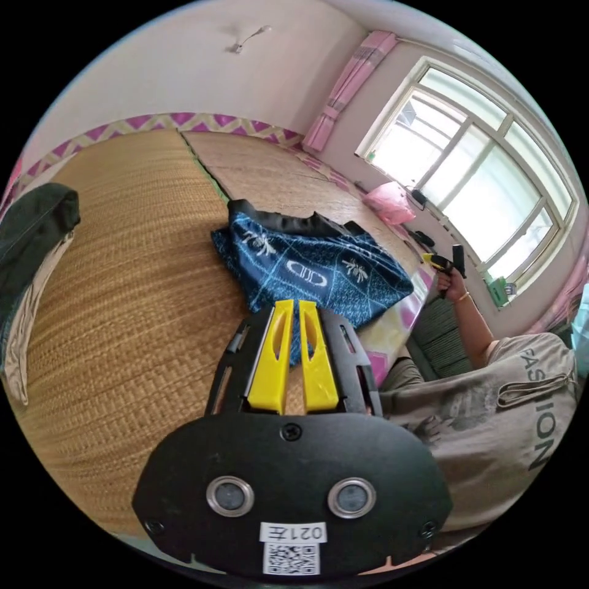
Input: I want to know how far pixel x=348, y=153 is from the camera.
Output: 153.8cm
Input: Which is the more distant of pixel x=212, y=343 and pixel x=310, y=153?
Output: Pixel x=310, y=153
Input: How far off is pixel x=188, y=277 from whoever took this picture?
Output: 27.1cm
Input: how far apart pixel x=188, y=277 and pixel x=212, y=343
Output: 12.8cm
